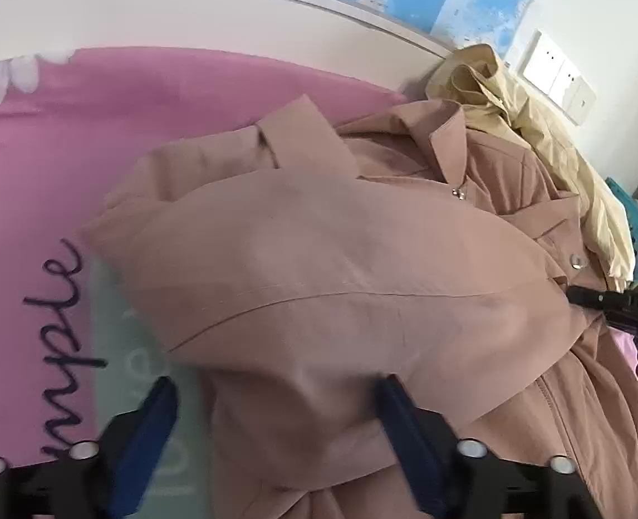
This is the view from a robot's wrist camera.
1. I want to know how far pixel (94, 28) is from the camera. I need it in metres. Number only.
0.205
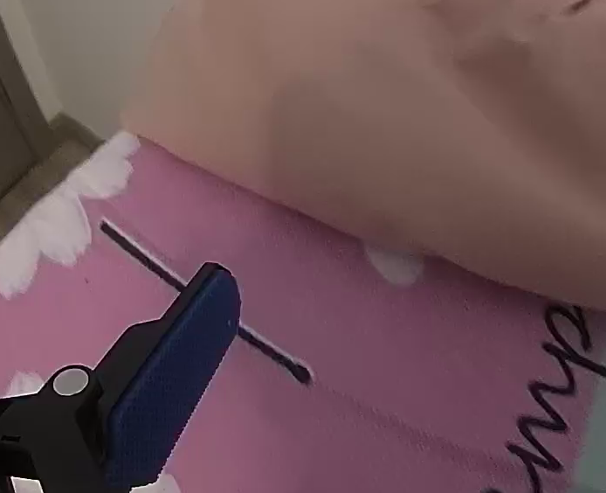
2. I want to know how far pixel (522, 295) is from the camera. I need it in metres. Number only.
0.198
